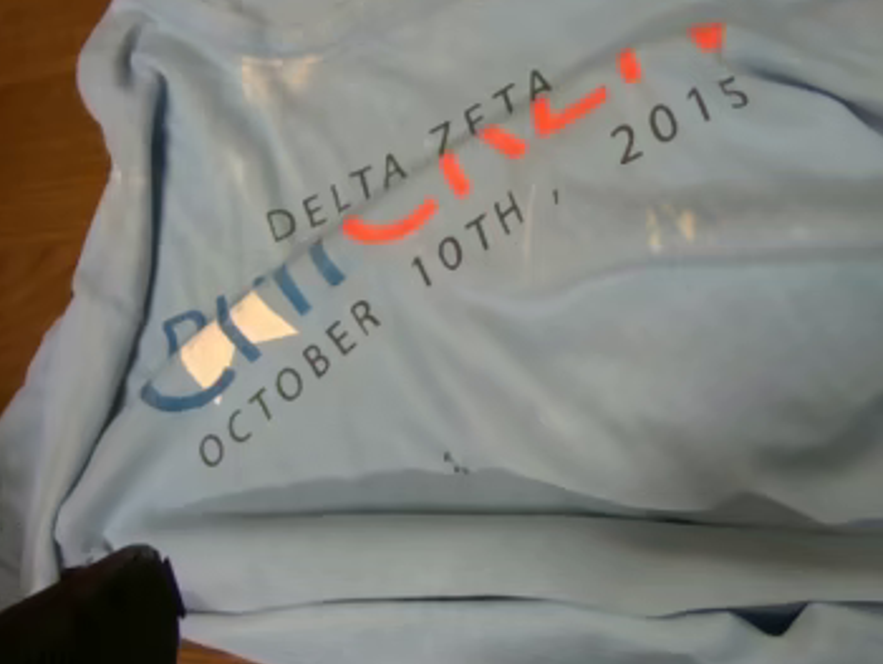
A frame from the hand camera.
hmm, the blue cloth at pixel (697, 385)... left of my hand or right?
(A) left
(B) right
B
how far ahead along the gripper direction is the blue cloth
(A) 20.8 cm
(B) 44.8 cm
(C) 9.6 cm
A
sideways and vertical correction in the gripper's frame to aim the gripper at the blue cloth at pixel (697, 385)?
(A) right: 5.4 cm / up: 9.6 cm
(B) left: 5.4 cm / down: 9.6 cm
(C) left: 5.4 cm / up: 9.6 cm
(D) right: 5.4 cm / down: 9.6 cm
D
